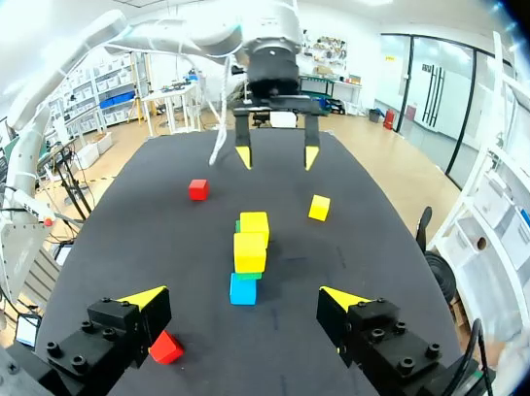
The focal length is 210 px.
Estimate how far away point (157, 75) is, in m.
2.996
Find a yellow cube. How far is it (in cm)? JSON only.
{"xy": [250, 249], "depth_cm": 19.4}
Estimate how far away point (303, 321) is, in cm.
22.3
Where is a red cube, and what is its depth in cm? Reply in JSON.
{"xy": [165, 350], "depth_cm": 16.7}
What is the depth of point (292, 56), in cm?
22.3
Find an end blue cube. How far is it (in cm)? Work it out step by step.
Location: (241, 288)
Edges: (229, 289), (256, 289)
Apparent size = 256 - 229 = 27 px
Real size: about 3.0 cm
Depth = focal length * real size / apparent size = 210 * 3.0 / 27 = 23.3 cm
